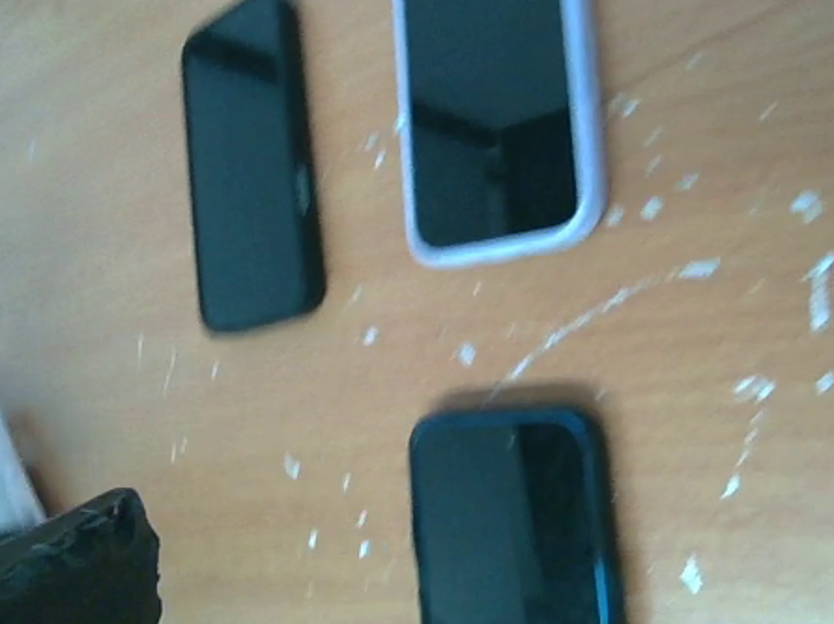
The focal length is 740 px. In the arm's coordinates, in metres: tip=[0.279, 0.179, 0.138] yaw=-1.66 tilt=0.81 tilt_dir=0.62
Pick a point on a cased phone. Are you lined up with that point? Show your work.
Cased phone: at (494, 62)
Spot straight below the gripper: (782, 434)
Offset right in the picture ≈ -0.084 m
Offset up in the picture ≈ 0.121 m
Picture right, in the arm's axes = (cos(yaw), sin(yaw)) = (cos(-1.66), sin(-1.66)) = (-0.089, -0.996)
Picture up, in the arm's axes = (-sin(yaw), cos(yaw)) = (0.996, -0.089)
Move = offset right * picture right + offset up * picture up = -0.084 * (-0.089, -0.996) + 0.121 * (0.996, -0.089) = (0.128, 0.073) m
Goal = tip + move = (0.279, 0.179) + (0.128, 0.073) = (0.407, 0.252) m
Distance to move = sqrt(0.128^2 + 0.073^2) = 0.147 m
Lined up (within 0.02 m)? 0.147 >= 0.02, so no
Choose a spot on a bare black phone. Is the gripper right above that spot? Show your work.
Bare black phone: at (511, 565)
Spot straight below the gripper: (782, 434)
Offset right in the picture ≈ -0.083 m
Offset up in the picture ≈ -0.046 m
Picture right, in the arm's axes = (cos(yaw), sin(yaw)) = (cos(-1.66), sin(-1.66)) = (-0.089, -0.996)
Picture up, in the arm's axes = (-sin(yaw), cos(yaw)) = (0.996, -0.089)
Move = offset right * picture right + offset up * picture up = -0.083 * (-0.089, -0.996) + (-0.046) * (0.996, -0.089) = (-0.038, 0.087) m
Goal = tip + move = (0.279, 0.179) + (-0.038, 0.087) = (0.241, 0.266) m
Distance to move = sqrt((-0.038)^2 + 0.087^2) = 0.095 m
Lined up (within 0.02 m)? 0.095 >= 0.02, so no
